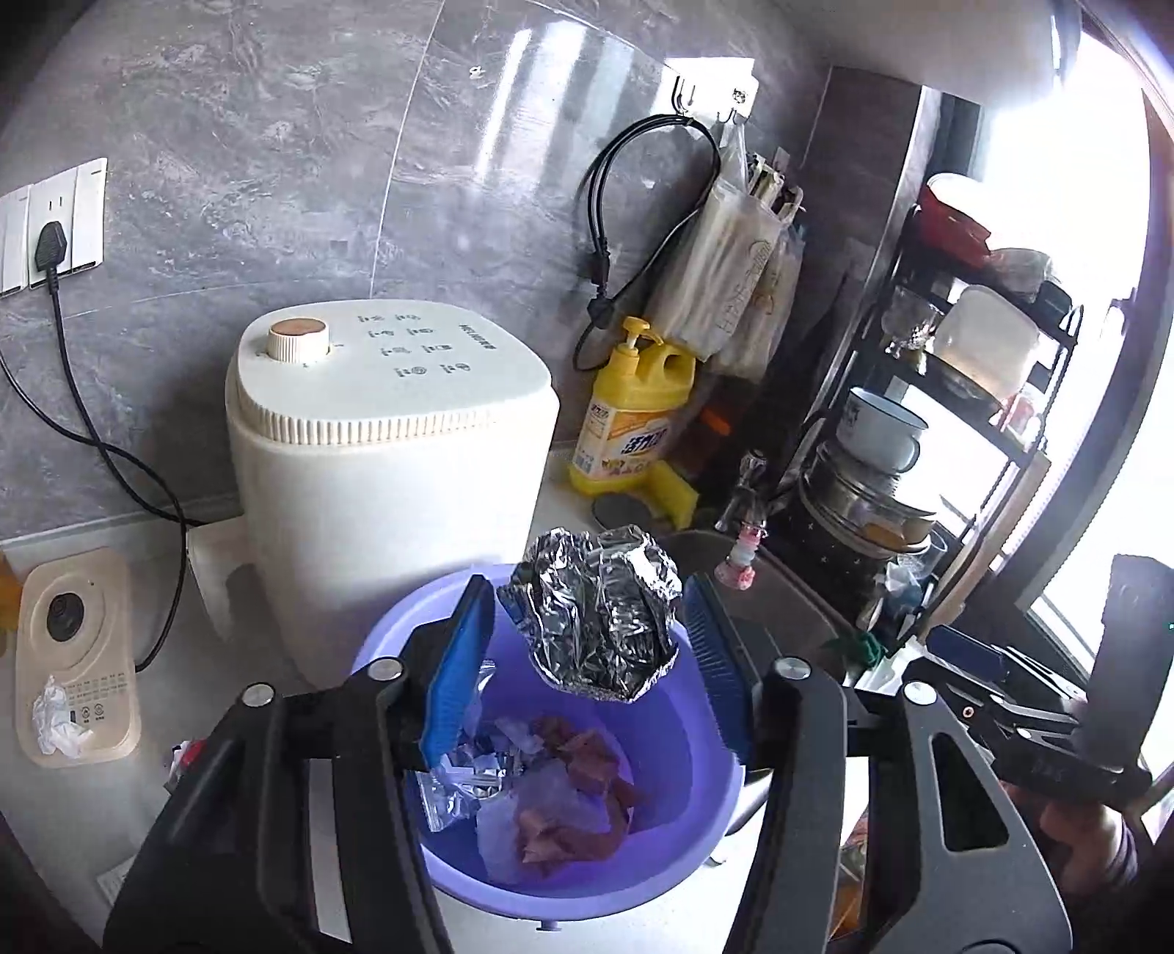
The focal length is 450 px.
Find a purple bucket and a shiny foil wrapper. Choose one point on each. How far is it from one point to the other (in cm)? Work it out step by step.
Purple bucket: at (687, 776), depth ~ 20.5 cm
Shiny foil wrapper: at (588, 601), depth ~ 11.5 cm
Difference across the image ~ 14.7 cm
Depth difference = 20.5 - 11.5 = 9.0 cm
Distance = sqrt(difference across the image**2 + depth difference**2) = sqrt(14.7**2 + 9.0**2) = 17.2 cm
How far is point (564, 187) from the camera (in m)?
0.390
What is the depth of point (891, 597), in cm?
52.8
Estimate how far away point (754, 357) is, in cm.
59.4
